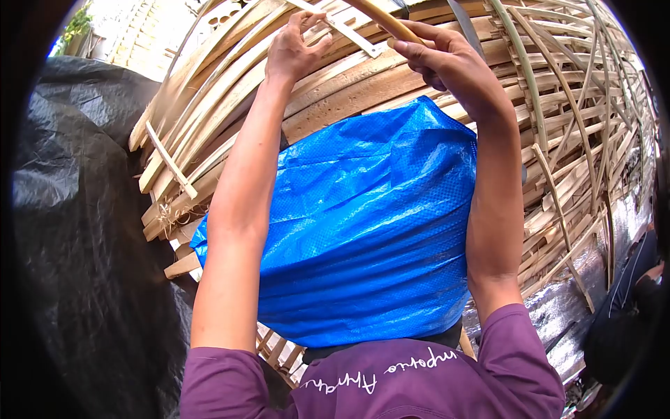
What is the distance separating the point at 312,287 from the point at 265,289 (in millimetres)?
88

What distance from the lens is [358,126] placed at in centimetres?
32.2

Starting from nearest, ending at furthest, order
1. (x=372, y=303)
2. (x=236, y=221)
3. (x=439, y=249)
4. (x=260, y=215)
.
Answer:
(x=236, y=221) → (x=260, y=215) → (x=439, y=249) → (x=372, y=303)

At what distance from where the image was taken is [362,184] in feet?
1.02

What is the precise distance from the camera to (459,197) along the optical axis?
0.24 m

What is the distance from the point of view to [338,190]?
1.093ft

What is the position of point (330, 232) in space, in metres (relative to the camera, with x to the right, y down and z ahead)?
(-0.015, 0.033, 0.268)

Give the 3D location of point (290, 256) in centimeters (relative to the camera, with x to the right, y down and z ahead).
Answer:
(-7.3, 7.0, 28.6)

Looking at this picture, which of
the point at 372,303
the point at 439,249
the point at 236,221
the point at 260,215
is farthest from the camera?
the point at 372,303

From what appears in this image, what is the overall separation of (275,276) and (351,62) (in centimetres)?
35.6

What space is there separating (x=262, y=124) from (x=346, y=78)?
0.17m

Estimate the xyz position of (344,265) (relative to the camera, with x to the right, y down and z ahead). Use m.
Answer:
(0.003, 0.084, 0.294)

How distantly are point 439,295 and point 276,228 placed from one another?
293 mm

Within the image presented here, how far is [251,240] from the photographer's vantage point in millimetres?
216

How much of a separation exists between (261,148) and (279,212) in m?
0.13

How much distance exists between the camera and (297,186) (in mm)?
347

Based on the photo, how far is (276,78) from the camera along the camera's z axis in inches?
10.37

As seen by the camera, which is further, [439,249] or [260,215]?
[439,249]

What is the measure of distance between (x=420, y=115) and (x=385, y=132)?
62mm

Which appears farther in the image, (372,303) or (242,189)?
(372,303)

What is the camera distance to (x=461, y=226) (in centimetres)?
25.5

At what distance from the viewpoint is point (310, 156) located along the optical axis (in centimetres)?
34.0
